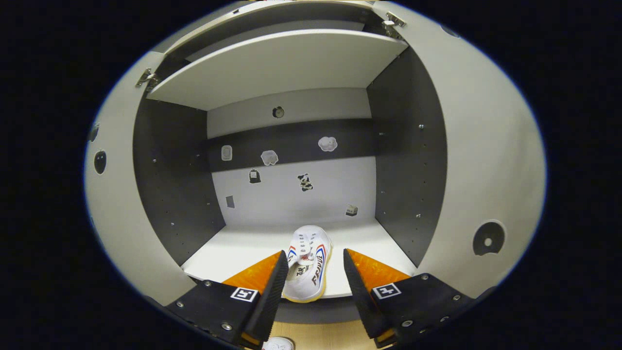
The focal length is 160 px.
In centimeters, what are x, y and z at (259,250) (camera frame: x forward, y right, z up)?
(33.2, -12.9, -20.1)

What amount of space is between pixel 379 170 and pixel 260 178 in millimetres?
325

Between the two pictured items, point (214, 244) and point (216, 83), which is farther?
point (214, 244)

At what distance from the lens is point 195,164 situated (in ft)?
1.126

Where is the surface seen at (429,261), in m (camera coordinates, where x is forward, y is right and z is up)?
(0.141, 0.164, -0.132)

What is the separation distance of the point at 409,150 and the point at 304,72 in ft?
0.927

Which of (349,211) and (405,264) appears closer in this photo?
(405,264)

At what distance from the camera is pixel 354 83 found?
13.15 inches

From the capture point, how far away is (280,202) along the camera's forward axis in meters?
0.435

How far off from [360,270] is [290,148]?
0.360 m

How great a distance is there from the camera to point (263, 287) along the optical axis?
7.8 cm

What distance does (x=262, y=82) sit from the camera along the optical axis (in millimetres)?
287

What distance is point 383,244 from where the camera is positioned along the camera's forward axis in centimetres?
30.9

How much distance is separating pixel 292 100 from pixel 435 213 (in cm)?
42.4

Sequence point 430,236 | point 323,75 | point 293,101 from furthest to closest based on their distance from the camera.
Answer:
1. point 293,101
2. point 323,75
3. point 430,236

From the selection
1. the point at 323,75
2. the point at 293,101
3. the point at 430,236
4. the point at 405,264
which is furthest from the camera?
the point at 293,101

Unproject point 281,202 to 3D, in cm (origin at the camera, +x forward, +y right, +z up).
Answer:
(43.5, -8.8, -7.8)

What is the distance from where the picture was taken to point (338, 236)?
0.375m

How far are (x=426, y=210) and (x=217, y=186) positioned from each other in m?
0.526

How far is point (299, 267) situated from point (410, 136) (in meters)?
0.302

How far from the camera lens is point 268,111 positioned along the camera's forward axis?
37.7cm

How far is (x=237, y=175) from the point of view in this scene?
1.365 feet

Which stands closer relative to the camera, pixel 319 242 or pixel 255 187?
pixel 319 242
